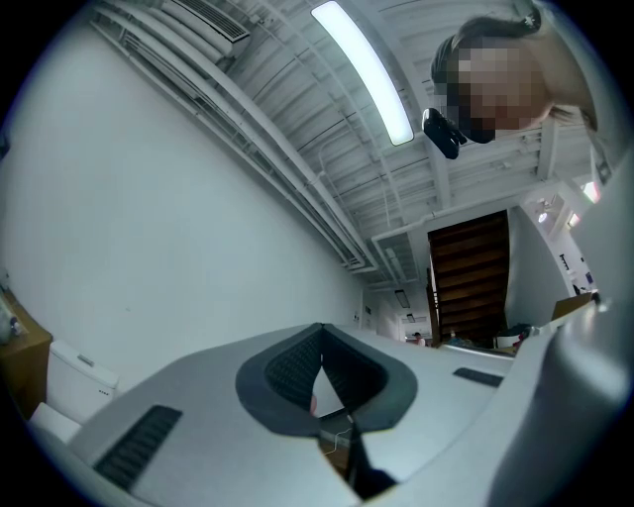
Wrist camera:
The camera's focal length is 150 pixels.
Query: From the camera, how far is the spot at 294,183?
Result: 1.35 meters
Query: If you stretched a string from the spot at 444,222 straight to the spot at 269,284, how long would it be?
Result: 2.08 meters
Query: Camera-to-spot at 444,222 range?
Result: 1.51 meters
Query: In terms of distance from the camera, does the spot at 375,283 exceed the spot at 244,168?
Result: yes
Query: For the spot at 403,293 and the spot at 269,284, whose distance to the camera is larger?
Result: the spot at 403,293
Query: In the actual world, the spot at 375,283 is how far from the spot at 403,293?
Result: 0.68 meters
